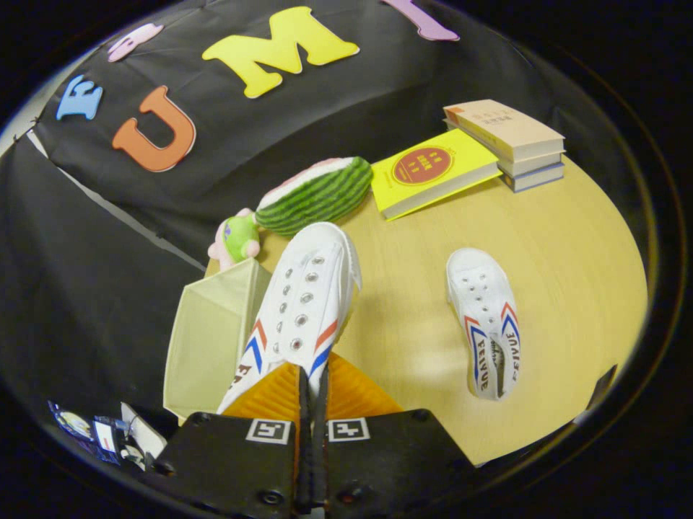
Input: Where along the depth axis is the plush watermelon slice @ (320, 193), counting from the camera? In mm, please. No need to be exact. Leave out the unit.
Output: 444
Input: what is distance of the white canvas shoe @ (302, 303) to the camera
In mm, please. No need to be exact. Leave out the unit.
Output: 155
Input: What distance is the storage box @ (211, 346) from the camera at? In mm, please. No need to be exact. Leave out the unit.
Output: 352
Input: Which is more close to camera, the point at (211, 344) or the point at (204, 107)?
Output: point at (211, 344)
